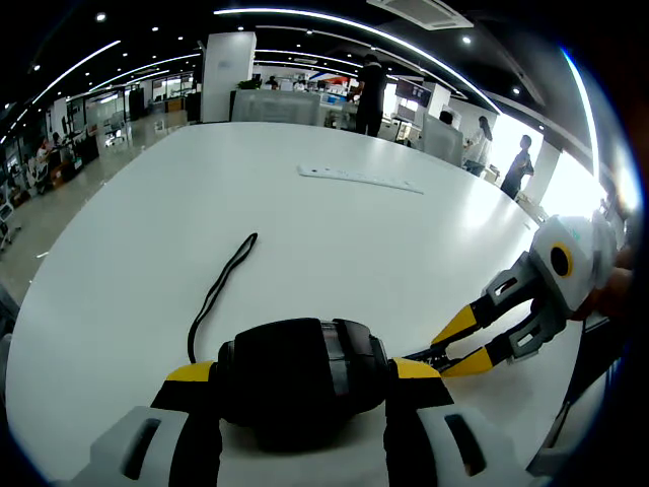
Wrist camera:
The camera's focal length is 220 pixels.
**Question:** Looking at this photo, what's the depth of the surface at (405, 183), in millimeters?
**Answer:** 472mm.

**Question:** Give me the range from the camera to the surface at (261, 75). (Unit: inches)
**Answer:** 158.1in.

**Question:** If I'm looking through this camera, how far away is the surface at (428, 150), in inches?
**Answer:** 44.1in.

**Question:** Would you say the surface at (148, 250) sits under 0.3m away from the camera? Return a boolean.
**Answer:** True

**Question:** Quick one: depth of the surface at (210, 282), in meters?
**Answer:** 0.182m.

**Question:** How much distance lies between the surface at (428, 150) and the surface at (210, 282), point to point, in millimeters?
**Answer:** 1445mm.

